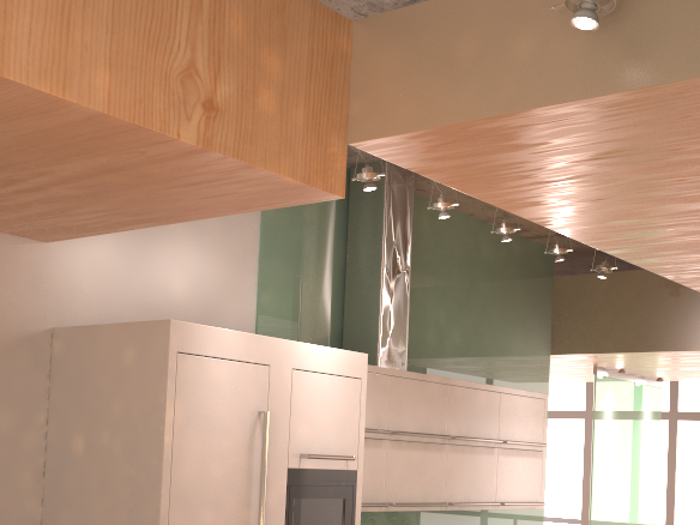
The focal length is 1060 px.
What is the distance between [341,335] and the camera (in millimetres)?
5810

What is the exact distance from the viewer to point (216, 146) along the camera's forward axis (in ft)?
9.89

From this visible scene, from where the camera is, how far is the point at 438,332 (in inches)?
258

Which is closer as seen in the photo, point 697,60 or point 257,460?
point 697,60

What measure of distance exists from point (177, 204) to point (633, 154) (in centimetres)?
150

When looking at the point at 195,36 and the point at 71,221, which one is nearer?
the point at 195,36

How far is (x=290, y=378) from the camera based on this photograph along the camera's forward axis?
4424 millimetres

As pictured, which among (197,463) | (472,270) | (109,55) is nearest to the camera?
(109,55)

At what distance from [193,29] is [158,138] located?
317 mm

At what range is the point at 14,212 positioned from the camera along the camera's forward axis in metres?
3.90

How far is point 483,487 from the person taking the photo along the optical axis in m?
6.12

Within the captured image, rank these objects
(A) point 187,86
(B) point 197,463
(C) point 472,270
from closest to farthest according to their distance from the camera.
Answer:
(A) point 187,86, (B) point 197,463, (C) point 472,270

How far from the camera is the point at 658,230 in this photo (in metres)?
4.41

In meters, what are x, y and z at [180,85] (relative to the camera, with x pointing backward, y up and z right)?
(-2.93, 0.46, -0.45)

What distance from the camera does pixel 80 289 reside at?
453cm

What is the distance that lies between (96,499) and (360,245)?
89.1 inches

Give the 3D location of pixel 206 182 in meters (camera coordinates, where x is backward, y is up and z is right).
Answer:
(-3.34, 0.24, -0.44)

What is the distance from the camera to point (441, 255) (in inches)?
261

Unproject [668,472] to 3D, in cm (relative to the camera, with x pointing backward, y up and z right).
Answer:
(-1138, -230, 351)

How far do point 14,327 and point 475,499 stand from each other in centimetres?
294

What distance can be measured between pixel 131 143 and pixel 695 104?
1.54 metres

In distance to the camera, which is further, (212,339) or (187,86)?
(212,339)

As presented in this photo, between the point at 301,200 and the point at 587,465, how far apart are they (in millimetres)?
9327
